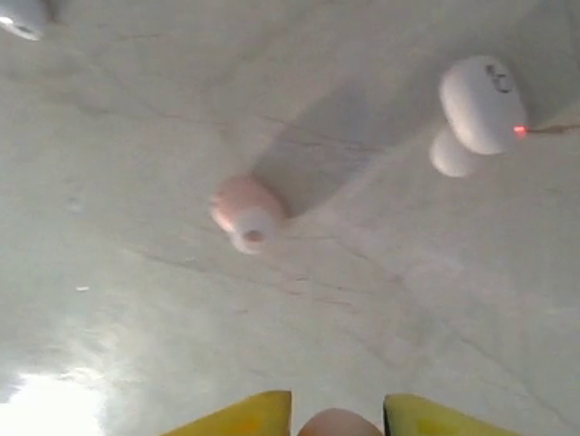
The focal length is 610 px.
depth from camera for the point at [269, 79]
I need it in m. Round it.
Roughly 0.16 metres.
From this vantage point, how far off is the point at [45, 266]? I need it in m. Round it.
0.24 metres.
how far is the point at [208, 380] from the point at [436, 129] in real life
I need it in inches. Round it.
My estimate is 5 inches.
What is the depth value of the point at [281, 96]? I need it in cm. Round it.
Depth: 16 centimetres.
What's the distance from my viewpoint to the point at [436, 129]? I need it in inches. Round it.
Approximately 6 inches.
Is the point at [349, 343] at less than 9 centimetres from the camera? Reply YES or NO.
NO.
